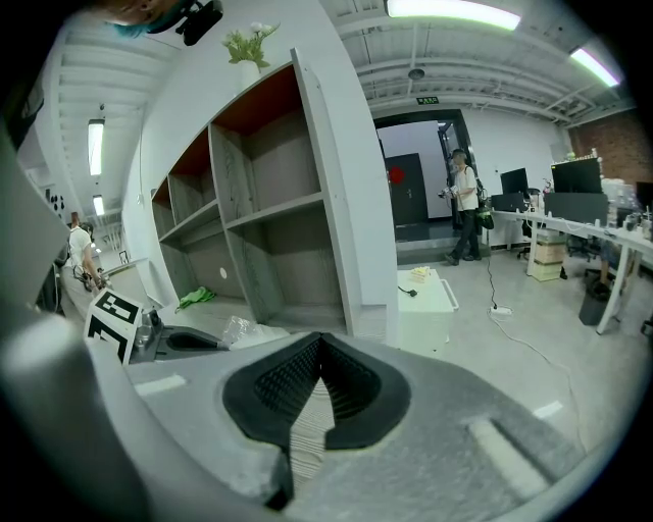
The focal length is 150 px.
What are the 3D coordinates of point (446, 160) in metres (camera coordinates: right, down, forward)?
(2.610, -2.124, 2.500)

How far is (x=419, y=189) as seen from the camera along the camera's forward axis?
331.6 centimetres

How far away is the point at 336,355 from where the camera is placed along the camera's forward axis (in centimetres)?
8.6

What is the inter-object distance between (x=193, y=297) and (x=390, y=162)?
438.8cm

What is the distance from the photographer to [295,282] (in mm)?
453

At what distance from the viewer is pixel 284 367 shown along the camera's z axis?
0.068m

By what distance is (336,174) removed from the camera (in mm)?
269

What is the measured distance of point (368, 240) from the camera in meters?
0.346

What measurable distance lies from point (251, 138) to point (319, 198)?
0.360 meters

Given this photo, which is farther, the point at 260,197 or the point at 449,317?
the point at 449,317

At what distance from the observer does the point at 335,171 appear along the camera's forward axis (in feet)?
0.865

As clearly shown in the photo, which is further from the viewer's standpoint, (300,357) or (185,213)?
(185,213)

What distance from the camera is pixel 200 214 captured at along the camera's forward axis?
13.62 inches

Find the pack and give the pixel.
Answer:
[238, 330]

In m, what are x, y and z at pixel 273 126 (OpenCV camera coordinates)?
(-0.139, -0.355, 0.330)

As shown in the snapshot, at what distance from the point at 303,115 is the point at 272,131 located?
9.5 centimetres

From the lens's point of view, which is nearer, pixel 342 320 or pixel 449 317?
pixel 342 320

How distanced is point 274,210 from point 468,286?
220.0cm

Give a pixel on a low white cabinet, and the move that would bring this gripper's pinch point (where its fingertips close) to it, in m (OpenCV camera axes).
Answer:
(429, 295), offset (0.497, 0.120, 0.537)
